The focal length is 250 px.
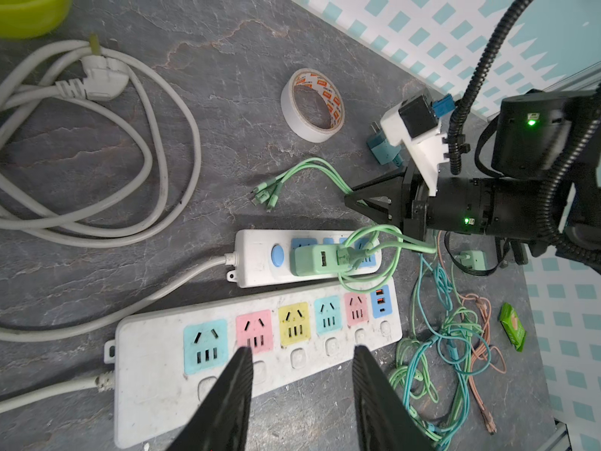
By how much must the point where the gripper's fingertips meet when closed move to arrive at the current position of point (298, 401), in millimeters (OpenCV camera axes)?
(-2, 124, 171)

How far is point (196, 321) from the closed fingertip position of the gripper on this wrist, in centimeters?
13.8

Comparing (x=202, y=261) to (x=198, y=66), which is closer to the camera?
(x=202, y=261)

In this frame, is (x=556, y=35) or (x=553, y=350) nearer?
(x=556, y=35)

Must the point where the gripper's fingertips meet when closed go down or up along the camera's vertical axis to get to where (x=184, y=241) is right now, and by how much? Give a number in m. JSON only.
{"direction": "up", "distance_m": 0.034}

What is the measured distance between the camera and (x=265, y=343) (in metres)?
0.23

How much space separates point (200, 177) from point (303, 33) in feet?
0.89

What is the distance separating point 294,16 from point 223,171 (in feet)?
0.86

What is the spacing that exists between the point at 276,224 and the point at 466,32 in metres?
0.53

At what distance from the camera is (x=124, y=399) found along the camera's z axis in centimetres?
17.4

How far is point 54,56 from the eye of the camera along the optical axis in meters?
0.20

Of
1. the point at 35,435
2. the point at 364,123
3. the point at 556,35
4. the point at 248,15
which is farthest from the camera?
the point at 556,35

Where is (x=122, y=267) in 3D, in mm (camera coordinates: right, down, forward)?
(-148, 33, 210)

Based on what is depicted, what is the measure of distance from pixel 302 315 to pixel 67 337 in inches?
7.25

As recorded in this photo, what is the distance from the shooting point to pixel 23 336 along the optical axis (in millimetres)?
171

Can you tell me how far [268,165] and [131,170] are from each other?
13.7 cm

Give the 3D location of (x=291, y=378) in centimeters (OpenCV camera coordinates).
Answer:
(-0.9, 13.3, 23.7)

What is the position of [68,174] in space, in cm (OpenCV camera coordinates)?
(-18.7, -3.9, 20.1)

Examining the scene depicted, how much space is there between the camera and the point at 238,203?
0.27 metres

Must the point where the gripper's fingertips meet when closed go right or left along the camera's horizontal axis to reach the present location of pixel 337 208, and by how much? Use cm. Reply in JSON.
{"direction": "right", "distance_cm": 5.1}

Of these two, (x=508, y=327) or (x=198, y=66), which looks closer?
(x=198, y=66)

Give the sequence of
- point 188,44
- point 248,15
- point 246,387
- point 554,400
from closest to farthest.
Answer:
point 246,387, point 188,44, point 248,15, point 554,400

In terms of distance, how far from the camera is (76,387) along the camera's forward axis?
0.17m

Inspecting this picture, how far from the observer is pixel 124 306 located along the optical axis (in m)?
0.21

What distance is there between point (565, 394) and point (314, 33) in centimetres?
88.6

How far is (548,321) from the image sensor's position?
2.023ft

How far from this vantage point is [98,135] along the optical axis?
215mm
